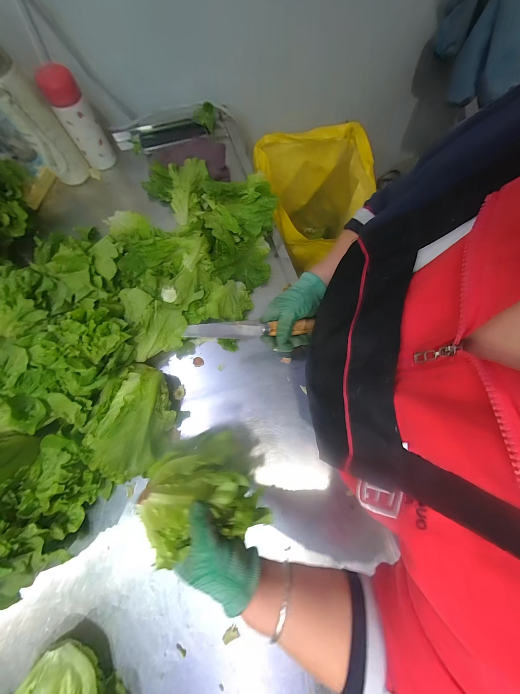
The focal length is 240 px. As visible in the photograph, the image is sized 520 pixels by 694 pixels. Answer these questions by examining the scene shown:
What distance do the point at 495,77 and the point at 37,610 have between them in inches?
58.61

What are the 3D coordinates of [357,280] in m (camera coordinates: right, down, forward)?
(0.122, -0.083, 0.302)

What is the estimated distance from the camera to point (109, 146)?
1.853 feet

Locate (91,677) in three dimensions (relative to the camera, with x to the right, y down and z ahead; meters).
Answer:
(-0.226, 0.443, 0.323)

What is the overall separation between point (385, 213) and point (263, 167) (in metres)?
0.625

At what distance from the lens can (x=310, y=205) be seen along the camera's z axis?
850 millimetres

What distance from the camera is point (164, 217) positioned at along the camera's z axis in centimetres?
67.7

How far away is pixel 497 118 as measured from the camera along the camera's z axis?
0.184 meters

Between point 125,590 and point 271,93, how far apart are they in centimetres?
113.3

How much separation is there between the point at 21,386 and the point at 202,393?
0.841 ft

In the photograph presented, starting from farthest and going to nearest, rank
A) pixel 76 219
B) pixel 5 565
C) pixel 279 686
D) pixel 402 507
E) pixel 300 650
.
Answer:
pixel 76 219, pixel 279 686, pixel 5 565, pixel 300 650, pixel 402 507

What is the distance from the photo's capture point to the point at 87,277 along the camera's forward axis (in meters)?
0.434

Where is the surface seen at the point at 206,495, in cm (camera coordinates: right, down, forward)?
(-6.0, 16.6, 26.9)

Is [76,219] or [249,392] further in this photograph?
[76,219]

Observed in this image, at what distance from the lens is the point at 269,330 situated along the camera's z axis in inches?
14.43

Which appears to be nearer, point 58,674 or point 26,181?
point 58,674

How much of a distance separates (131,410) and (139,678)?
0.387 meters

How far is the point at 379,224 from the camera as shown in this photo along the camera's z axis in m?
0.248

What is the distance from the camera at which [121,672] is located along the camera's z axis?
0.355 metres

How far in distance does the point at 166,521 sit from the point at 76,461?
8.32 inches

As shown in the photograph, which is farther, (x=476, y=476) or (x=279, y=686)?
(x=279, y=686)

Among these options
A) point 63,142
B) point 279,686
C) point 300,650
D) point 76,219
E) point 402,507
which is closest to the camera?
point 402,507

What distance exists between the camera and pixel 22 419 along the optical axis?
335 millimetres
